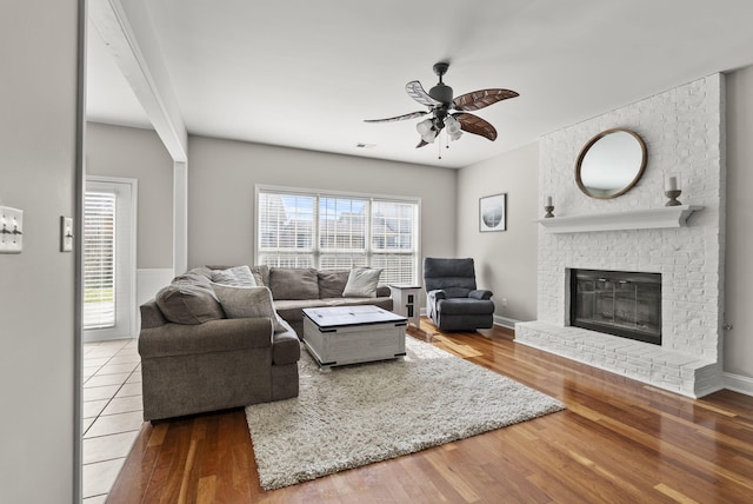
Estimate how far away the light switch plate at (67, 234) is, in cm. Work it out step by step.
Endpoints: (67, 216), (67, 252)
Actual size: about 11.4 cm
Apparent size = 252 - 216 = 36 px
Focal length: about 350 px
Distance from the camera = focal length * actual size / apparent size = 350 * 11.4 / 36 = 110.8 cm
